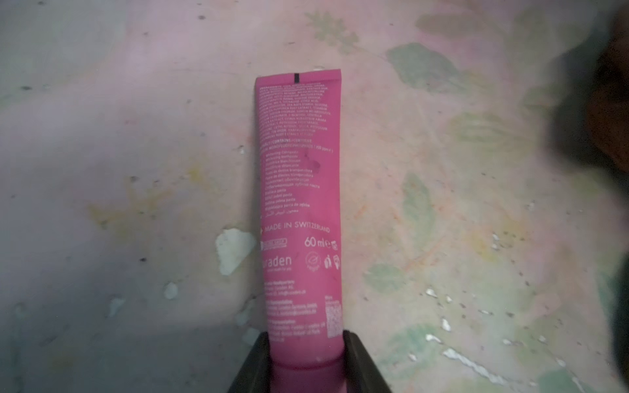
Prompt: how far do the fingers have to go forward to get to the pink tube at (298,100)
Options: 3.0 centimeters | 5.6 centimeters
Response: 5.6 centimeters

